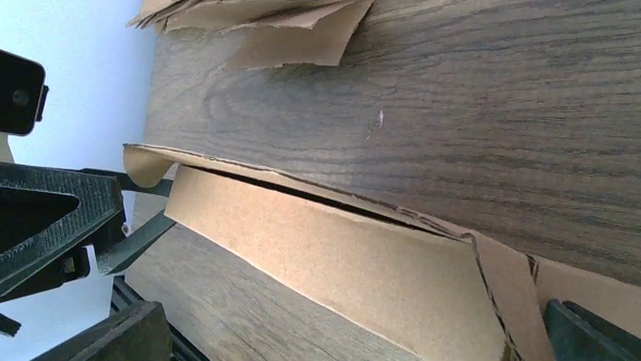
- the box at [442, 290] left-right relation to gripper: right
